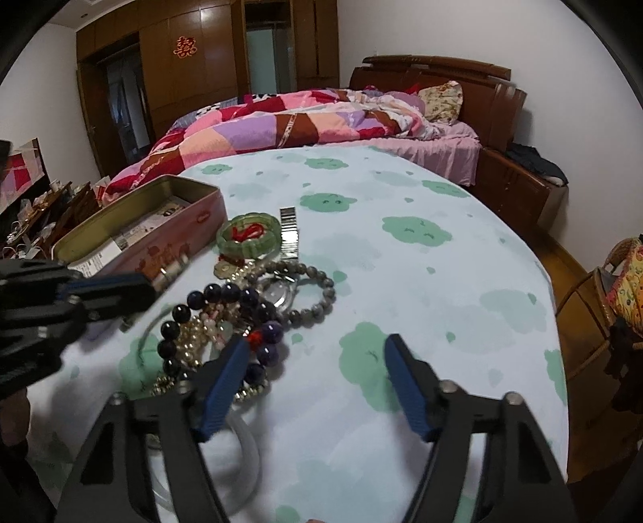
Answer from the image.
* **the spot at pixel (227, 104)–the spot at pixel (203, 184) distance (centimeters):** 196
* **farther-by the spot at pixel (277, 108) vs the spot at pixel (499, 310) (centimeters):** 87
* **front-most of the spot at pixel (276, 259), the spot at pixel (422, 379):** spot at pixel (422, 379)
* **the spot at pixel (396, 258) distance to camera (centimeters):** 20
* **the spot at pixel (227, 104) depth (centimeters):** 158
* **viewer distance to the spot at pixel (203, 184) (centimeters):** 24
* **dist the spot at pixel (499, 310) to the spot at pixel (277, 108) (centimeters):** 127
